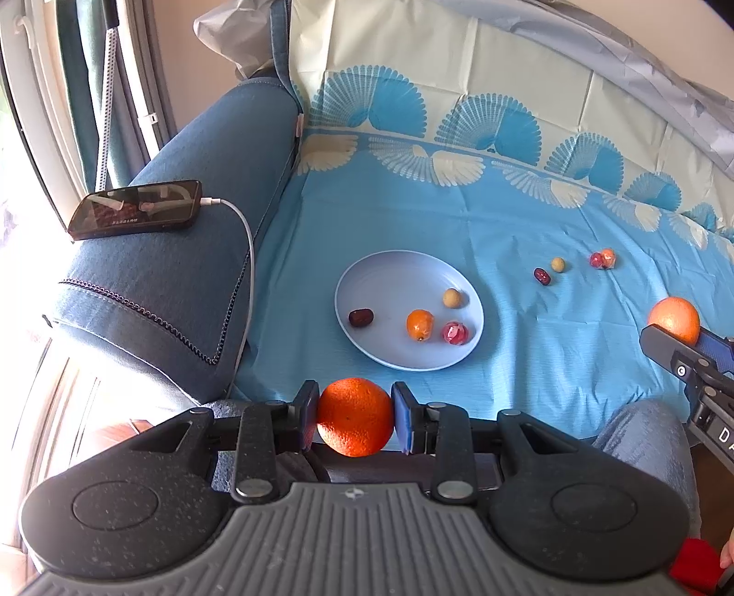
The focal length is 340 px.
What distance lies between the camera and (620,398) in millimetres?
373

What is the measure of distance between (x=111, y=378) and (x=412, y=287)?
399mm

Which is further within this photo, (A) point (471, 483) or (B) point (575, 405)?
(B) point (575, 405)

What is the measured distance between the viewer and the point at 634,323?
0.46 meters

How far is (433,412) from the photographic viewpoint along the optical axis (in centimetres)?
10.4

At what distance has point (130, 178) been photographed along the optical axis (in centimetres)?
73.9

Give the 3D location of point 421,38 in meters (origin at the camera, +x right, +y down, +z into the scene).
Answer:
(0.136, -0.563, 0.547)

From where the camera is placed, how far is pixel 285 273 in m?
0.46

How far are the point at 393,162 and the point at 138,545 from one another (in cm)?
74.4

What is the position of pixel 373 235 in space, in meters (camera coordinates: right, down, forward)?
(0.027, -0.113, 0.540)

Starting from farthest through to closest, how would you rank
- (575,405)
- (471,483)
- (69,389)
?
(69,389), (575,405), (471,483)

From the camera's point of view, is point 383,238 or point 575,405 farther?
point 383,238

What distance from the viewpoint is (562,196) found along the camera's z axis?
675 mm

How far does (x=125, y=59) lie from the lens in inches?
18.62

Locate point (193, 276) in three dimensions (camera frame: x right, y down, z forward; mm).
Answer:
(-162, -30, 311)

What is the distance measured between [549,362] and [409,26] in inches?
27.12

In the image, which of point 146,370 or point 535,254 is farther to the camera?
point 535,254

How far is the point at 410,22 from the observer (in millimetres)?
523

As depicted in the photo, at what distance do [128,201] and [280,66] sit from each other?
1.654 ft

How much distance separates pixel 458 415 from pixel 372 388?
0.161ft

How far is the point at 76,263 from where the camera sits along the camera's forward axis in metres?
0.26

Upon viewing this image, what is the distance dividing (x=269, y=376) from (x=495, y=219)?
49.0 cm

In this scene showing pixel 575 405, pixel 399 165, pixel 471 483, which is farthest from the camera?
pixel 399 165
